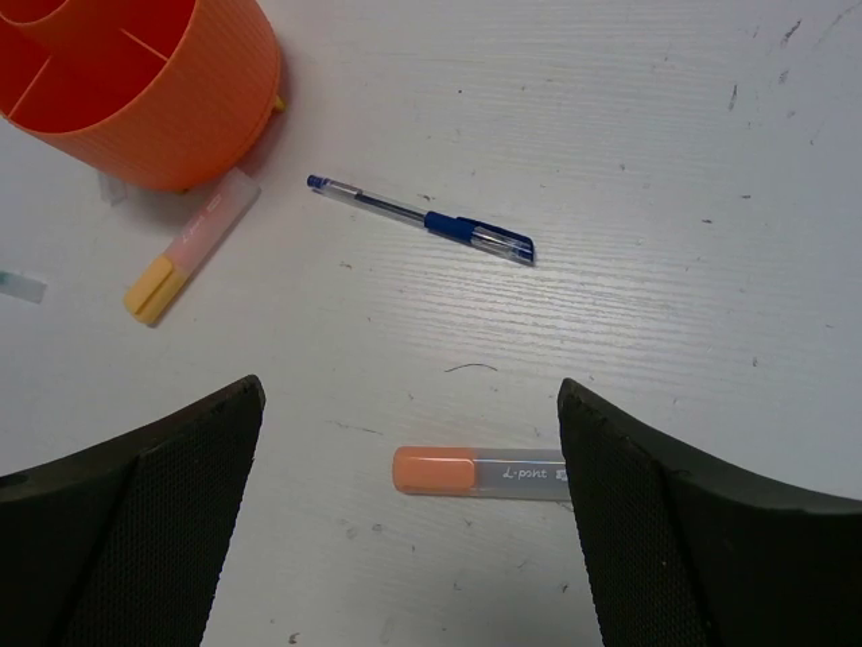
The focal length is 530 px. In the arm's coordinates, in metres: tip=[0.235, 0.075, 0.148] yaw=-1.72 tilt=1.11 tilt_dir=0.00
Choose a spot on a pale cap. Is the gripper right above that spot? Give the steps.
Pale cap: pixel (434, 471)
Where the gripper would land: (490, 413)
Error right in the picture ≈ -0.027 m
Error up in the picture ≈ -0.029 m
Picture right, in the arm's axes = (cos(yaw), sin(yaw)) = (cos(-1.72), sin(-1.72)) = (-0.149, -0.989)
Picture up, in the arm's axes = (-sin(yaw), cos(yaw)) = (0.989, -0.149)
Move = error right * picture right + error up * picture up = -0.027 * (-0.149, -0.989) + (-0.029) * (0.989, -0.149) = (-0.025, 0.031) m
New position = tip + move = (0.235, 0.075) + (-0.025, 0.031) = (0.210, 0.106) m
Length of the move = sqrt((-0.025)^2 + 0.031^2) = 0.040 m
Lined up (within 0.02 m)? 0.040 >= 0.02, so no
